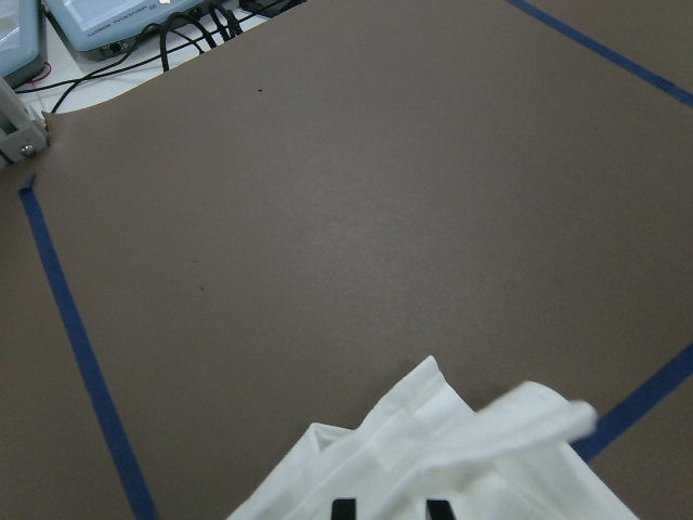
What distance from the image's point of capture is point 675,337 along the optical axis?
0.241m

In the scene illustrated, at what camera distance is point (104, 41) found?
606 mm

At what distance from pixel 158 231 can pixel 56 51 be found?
1.600 ft

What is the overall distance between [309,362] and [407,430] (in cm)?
6.1

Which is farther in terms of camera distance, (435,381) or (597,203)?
(597,203)

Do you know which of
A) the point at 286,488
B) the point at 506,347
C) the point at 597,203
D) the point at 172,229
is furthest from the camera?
the point at 172,229

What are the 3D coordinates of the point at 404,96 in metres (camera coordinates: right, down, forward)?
(0.041, -0.116, 0.360)

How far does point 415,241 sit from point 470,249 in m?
0.032

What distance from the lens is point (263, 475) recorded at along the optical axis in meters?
0.232

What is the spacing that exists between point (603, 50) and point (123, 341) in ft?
1.227

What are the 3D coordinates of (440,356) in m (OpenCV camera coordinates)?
(0.046, 0.049, 0.251)

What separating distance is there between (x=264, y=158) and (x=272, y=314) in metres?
0.122

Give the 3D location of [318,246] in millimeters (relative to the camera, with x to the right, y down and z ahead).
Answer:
(-17, -7, 299)

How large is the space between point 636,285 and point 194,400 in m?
0.235

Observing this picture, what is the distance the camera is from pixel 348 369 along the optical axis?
10.01 inches

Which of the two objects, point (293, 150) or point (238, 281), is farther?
point (293, 150)

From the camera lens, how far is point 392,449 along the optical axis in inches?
8.98

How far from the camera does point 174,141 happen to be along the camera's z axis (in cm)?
37.0

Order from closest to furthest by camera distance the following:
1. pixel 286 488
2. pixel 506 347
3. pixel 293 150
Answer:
pixel 286 488 → pixel 506 347 → pixel 293 150

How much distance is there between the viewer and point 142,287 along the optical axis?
0.986 ft

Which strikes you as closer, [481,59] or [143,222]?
[143,222]

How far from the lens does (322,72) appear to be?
0.389 metres

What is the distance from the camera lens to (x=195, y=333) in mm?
278
